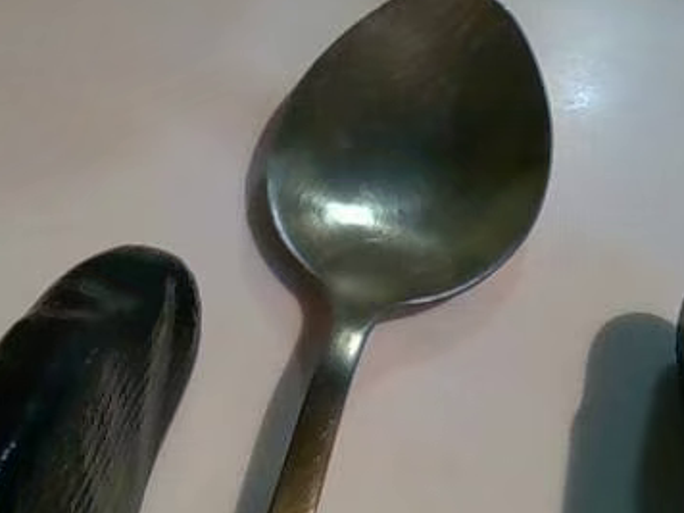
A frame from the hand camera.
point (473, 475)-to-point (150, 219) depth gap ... 26 mm
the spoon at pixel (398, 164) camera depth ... 121 mm
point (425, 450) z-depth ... 103 mm
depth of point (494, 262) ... 114 mm
